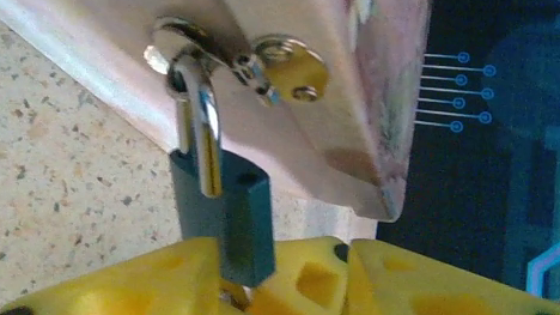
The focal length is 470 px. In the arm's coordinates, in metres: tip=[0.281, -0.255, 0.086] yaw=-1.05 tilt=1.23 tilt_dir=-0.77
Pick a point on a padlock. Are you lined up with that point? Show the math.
Padlock: at (225, 212)
Where the gripper would land if lowered straight down: (252, 256)
Error right in the picture ≈ -0.001 m
Error up in the picture ≈ 0.009 m
Picture right, in the arm's axes = (cos(yaw), sin(yaw)) = (cos(-1.05), sin(-1.05)) = (0.498, -0.867)
Picture up, in the arm's axes = (-sin(yaw), cos(yaw)) = (0.867, 0.498)
Move = error right * picture right + error up * picture up = -0.001 * (0.498, -0.867) + 0.009 * (0.867, 0.498) = (0.007, 0.005) m
Target = tip + move = (0.281, -0.255) + (0.007, 0.005) = (0.288, -0.250) m
Distance to move = sqrt(0.007^2 + 0.005^2) = 0.009 m
Lined up (within 0.02 m)? 0.009 < 0.02, so yes
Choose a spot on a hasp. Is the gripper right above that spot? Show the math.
Hasp: at (282, 71)
Where the gripper would land if lowered straight down: (252, 256)
Error right in the picture ≈ 0.000 m
Error up in the picture ≈ 0.039 m
Picture right, in the arm's axes = (cos(yaw), sin(yaw)) = (cos(-1.05), sin(-1.05)) = (0.498, -0.867)
Picture up, in the arm's axes = (-sin(yaw), cos(yaw)) = (0.867, 0.498)
Move = error right * picture right + error up * picture up = 0.000 * (0.498, -0.867) + 0.039 * (0.867, 0.498) = (0.034, 0.019) m
Target = tip + move = (0.281, -0.255) + (0.034, 0.019) = (0.315, -0.236) m
Distance to move = sqrt(0.034^2 + 0.019^2) = 0.039 m
Lined up (within 0.02 m)? 0.039 >= 0.02, so no
